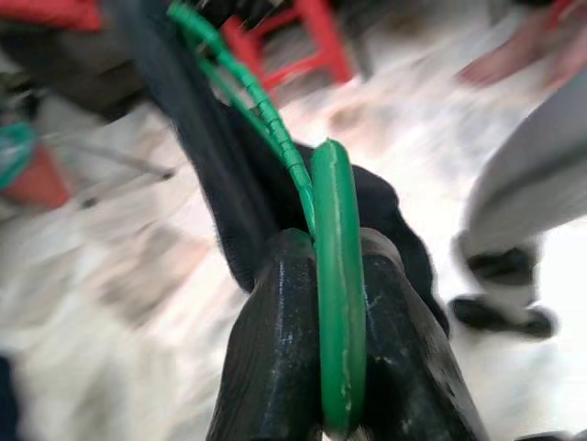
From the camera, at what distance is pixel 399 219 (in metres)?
0.158

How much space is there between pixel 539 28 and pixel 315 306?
1233mm

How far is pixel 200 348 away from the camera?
3.176ft

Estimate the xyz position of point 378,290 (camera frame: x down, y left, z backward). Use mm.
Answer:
(12, -14, -62)

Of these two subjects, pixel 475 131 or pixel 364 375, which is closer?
pixel 364 375

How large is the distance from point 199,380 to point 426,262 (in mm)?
916

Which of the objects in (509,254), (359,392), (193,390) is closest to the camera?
(359,392)

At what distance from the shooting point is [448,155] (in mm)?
975

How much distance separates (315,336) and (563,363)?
849 mm

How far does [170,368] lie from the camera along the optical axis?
97.1 cm

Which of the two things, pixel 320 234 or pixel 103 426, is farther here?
pixel 103 426

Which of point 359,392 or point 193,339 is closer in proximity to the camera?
point 359,392

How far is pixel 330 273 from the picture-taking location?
0.058 meters

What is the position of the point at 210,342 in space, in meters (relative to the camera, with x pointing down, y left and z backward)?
(0.322, 0.226, -0.967)

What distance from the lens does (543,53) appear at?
100.8cm

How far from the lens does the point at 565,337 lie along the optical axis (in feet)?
2.334

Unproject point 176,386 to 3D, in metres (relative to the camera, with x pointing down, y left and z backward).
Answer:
(0.429, 0.308, -0.945)

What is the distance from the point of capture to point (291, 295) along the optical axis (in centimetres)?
6.2

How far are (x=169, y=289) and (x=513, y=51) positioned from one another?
1.176m

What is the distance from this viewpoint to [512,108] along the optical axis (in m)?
0.972

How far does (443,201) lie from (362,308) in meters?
0.933

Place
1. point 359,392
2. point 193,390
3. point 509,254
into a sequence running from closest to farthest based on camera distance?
1. point 359,392
2. point 509,254
3. point 193,390

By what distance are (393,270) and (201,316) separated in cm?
101.5
